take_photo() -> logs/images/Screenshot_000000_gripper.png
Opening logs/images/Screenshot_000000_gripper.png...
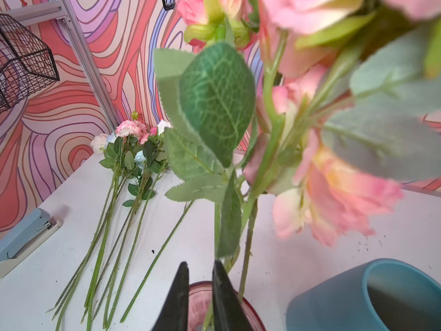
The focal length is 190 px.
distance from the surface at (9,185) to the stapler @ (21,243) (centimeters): 19.3
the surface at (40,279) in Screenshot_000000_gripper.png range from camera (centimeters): 35.6
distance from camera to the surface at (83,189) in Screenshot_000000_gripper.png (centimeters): 51.4
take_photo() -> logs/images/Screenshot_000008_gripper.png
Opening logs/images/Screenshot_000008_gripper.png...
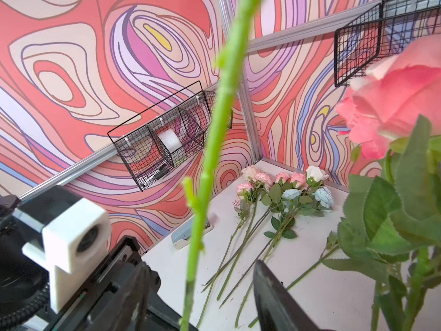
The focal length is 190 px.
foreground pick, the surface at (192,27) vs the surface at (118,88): surface at (118,88)
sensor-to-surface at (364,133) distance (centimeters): 17.6
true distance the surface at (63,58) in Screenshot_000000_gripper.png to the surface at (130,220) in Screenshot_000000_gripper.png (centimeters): 51.0
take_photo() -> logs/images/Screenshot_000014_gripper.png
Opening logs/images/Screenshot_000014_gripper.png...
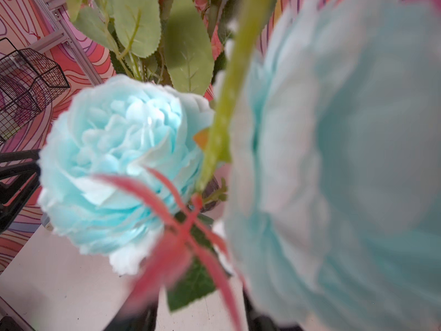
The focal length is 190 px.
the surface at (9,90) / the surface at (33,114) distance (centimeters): 9.6
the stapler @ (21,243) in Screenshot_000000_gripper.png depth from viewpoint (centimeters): 36.8
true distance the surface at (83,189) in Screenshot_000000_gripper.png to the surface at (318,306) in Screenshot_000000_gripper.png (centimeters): 60.5
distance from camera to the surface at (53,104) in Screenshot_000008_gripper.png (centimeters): 44.5
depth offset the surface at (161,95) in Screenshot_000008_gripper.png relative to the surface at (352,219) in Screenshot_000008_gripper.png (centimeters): 43.1
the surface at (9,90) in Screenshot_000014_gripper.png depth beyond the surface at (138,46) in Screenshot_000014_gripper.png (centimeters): 37.4
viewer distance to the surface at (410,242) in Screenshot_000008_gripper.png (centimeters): 12.9
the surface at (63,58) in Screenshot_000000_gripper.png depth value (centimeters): 51.4
